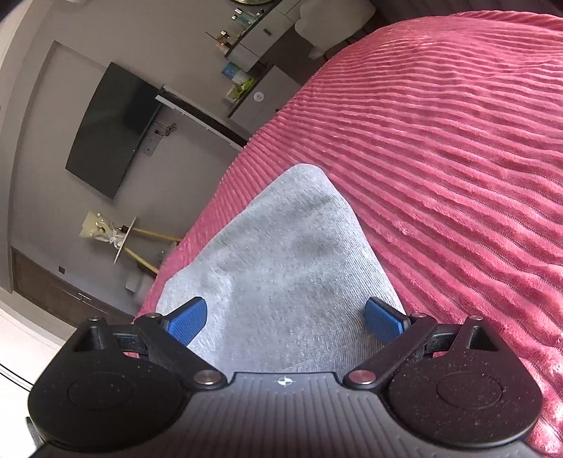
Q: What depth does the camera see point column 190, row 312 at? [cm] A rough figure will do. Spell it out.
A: Eleven centimetres
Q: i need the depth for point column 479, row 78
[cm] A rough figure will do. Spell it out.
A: Sixteen centimetres
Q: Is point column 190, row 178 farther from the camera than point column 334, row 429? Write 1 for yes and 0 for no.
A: 1
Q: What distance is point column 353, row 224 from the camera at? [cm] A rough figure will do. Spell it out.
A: Nineteen centimetres
